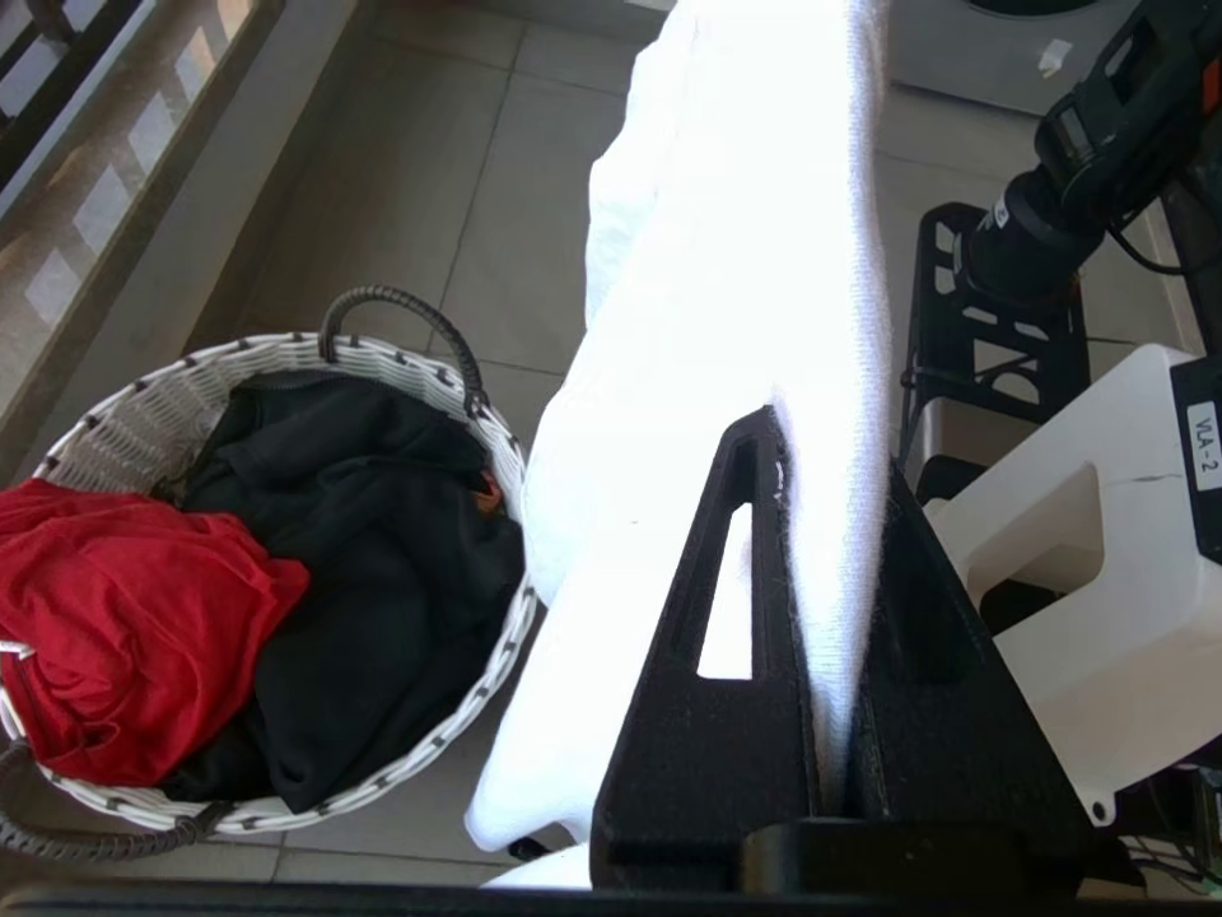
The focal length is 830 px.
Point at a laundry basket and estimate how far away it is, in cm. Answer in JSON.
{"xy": [127, 450], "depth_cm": 66.3}
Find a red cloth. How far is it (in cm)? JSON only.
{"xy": [144, 596], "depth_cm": 54.8}
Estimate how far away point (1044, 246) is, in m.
0.641
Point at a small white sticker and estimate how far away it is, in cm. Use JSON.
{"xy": [1202, 412], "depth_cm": 34.8}
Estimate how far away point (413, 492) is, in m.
0.688
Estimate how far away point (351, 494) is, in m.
0.667
